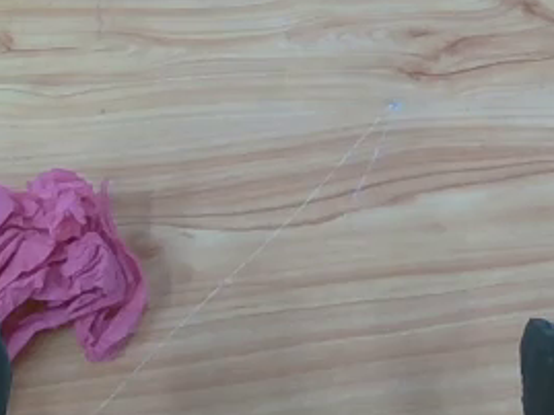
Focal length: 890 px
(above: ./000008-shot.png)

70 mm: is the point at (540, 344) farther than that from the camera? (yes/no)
yes

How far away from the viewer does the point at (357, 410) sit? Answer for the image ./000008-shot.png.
213 mm

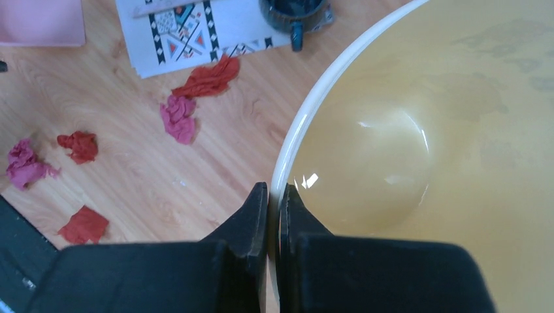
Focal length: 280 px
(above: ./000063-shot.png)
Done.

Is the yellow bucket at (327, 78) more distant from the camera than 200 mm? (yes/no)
no

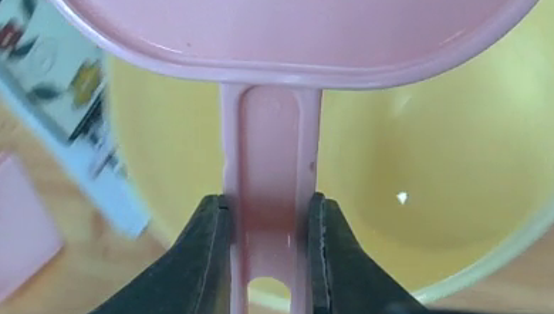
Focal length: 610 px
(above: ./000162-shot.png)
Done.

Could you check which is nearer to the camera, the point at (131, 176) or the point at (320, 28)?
the point at (320, 28)

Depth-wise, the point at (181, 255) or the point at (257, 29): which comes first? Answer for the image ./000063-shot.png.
the point at (181, 255)

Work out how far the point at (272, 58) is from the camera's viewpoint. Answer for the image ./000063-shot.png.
384 mm

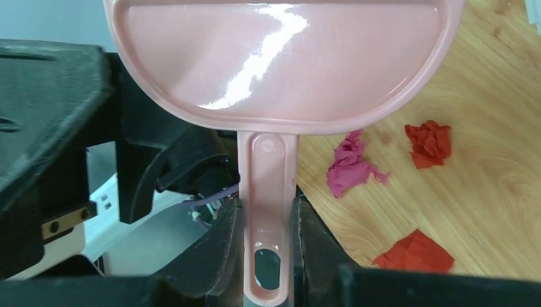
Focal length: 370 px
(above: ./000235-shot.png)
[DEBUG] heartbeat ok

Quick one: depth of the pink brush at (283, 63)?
122 mm

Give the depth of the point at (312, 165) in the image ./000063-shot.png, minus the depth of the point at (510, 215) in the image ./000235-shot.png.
-151 mm

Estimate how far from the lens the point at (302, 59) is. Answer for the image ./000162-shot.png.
126 mm

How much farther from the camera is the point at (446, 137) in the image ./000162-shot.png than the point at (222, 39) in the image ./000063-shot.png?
85 mm

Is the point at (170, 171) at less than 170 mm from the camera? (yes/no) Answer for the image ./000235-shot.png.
no

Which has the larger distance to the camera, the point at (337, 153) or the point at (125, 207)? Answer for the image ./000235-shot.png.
the point at (337, 153)

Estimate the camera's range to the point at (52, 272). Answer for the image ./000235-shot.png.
194 mm

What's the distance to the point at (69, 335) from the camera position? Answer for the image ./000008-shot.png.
222 mm

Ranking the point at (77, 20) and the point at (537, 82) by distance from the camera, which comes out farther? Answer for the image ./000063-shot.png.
the point at (77, 20)

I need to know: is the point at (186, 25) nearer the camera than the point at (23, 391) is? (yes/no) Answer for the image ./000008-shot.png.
no

